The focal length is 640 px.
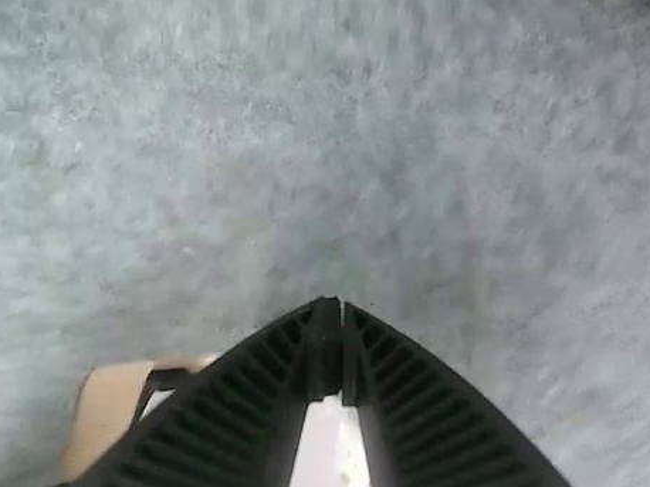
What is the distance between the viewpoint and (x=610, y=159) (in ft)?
0.60

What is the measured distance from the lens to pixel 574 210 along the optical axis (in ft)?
0.62

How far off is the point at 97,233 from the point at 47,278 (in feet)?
0.09

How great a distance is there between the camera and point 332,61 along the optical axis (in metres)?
0.18

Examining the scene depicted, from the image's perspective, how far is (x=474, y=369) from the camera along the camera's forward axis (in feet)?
0.71

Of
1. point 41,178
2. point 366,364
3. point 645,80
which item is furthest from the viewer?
point 41,178

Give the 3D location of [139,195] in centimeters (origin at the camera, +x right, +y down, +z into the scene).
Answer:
(-5.8, -1.5, 20.7)

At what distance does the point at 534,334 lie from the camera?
0.21m

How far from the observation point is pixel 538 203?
19.0 cm

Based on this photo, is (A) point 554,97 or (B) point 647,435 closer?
(A) point 554,97

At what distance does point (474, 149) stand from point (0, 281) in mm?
163

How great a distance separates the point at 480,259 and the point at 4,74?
0.499 ft

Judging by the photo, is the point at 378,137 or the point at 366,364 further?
the point at 378,137

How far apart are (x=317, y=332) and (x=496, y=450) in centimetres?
4.5

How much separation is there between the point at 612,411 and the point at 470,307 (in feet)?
0.22

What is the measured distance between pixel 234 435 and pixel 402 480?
0.084 ft

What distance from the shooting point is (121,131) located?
0.20 meters

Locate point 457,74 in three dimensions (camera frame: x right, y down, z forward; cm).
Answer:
(3.8, -4.8, 17.7)

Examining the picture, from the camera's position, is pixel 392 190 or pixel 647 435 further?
pixel 647 435

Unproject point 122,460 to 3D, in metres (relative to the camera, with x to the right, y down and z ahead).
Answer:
(-0.026, 0.028, 0.088)

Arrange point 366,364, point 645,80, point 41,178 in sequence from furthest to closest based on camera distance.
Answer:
point 41,178, point 645,80, point 366,364

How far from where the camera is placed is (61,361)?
0.24 m

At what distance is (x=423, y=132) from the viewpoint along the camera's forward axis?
0.19 m
